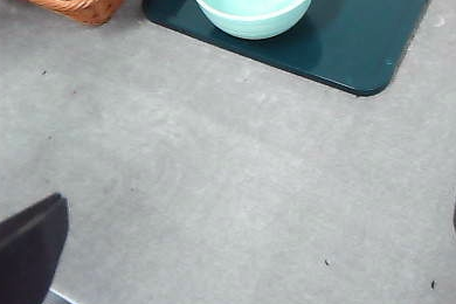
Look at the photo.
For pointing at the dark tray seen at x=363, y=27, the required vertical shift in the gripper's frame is down.
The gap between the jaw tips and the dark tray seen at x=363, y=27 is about 40.4 cm.
